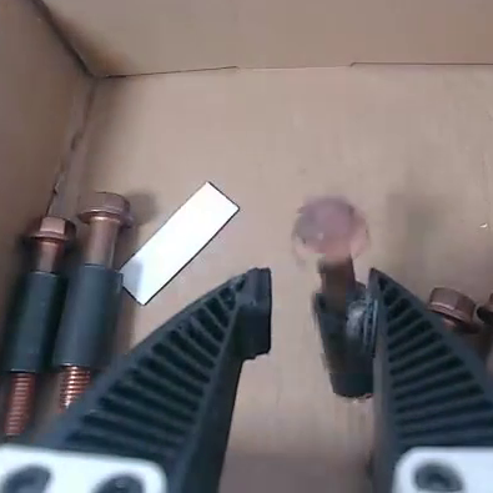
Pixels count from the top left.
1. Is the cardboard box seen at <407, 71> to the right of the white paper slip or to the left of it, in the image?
right
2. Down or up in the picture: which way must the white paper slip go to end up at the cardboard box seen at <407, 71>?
up
